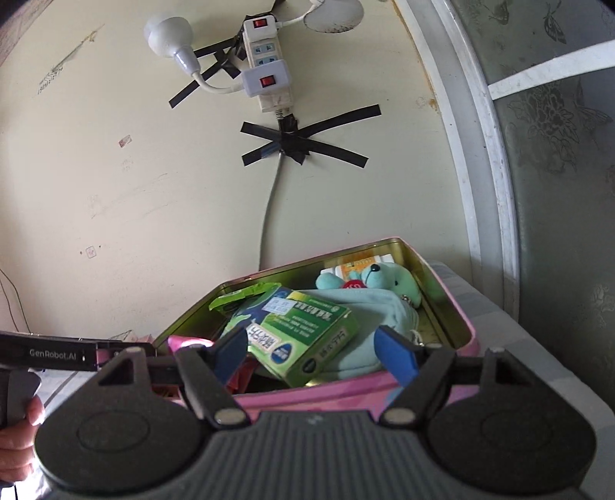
please estimate depth for the spot at pixel 451,99
=> 367 millimetres.
please estimate depth for the spot at pixel 133,179
=> 465 millimetres.
please estimate depth for the spot at pixel 539,179
=> 292 millimetres.
please estimate depth for the spot at pixel 330,220
=> 479 millimetres.
please estimate depth for the spot at pixel 95,143
=> 440 millimetres.
please estimate depth for the spot at pixel 237,122
=> 434 millimetres.
How far does the spot at pixel 237,122 sit from the spot at pixel 95,143?
=> 340 millimetres.
What's the distance between the spot at pixel 133,179 and the spot at pixel 330,220?
=> 395 millimetres.
